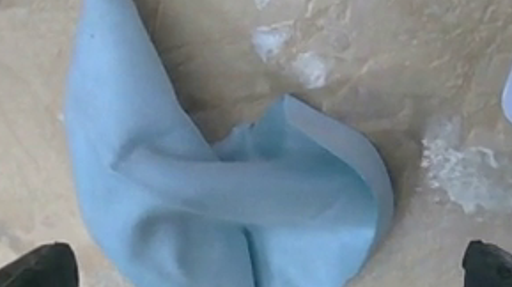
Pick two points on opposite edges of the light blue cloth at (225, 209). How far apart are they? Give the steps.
Real size ≈ 9.1 cm
Edge pixels: (66, 104), (341, 286)
Size in the image = √((341 - 66)² + (286 - 104)²) = 330 px
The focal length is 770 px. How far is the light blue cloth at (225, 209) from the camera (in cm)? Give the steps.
Depth = focal length × real size / size in the image = 770 × 9.1 / 330 = 21.2 cm
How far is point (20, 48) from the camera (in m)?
0.247
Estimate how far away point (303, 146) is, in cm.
19.9
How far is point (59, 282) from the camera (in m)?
0.138
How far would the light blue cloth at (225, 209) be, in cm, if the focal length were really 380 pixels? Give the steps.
Depth = focal length × real size / size in the image = 380 × 9.1 / 330 = 10.5 cm
